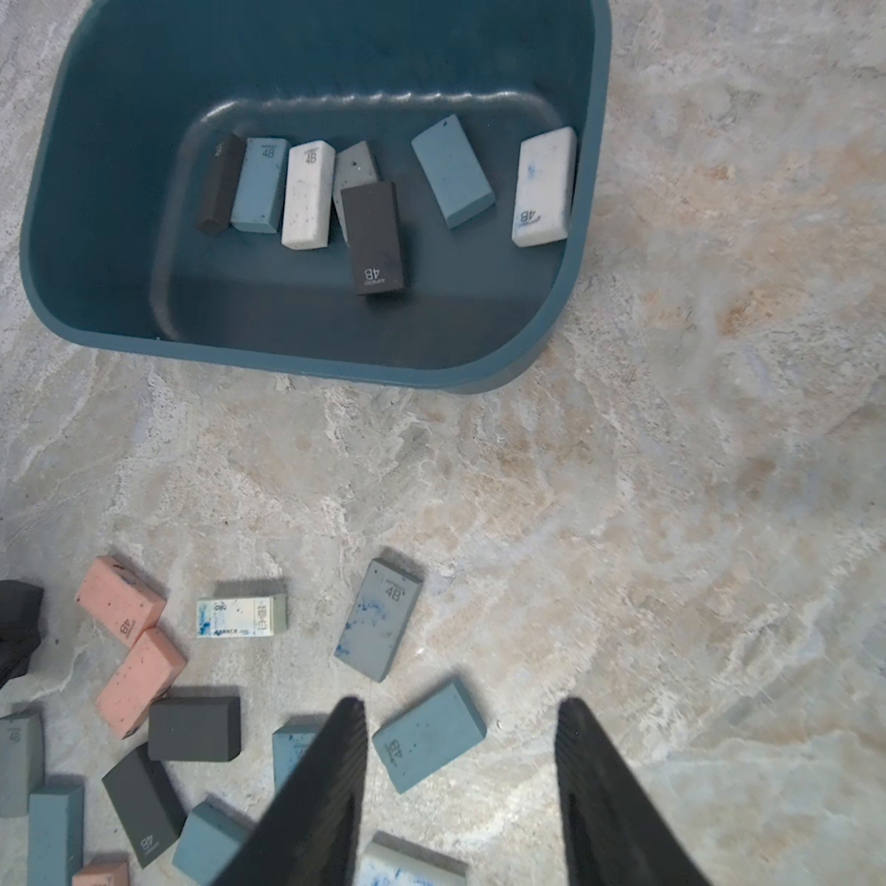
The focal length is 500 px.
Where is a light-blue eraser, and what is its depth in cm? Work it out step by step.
Location: (263, 170)
Opposite edges: (254, 232), (265, 138)
Apparent size = √((265 − 254)² + (232 − 138)²) = 95 px
Real size ≈ 4.8 cm
Distance = focal length × real size ÷ apparent size = 500 × 4.8 ÷ 95 = 25.3 cm
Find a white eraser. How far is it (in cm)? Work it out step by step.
Location: (548, 152)
Opposite edges: (539, 244), (549, 132)
Apparent size = √((549 − 539)² + (244 − 132)²) = 112 px
Real size ≈ 4.8 cm
Distance = focal length × real size ÷ apparent size = 500 × 4.8 ÷ 112 = 21.4 cm
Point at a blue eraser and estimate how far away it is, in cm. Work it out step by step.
Location: (450, 164)
Opposite edges: (431, 127), (473, 216)
Apparent size = √((473 − 431)² + (216 − 127)²) = 98 px
Real size ≈ 4.7 cm
Distance = focal length × real size ÷ apparent size = 500 × 4.7 ÷ 98 = 24.0 cm
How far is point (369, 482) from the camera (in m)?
0.239
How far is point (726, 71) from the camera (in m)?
0.224
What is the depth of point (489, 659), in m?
0.216
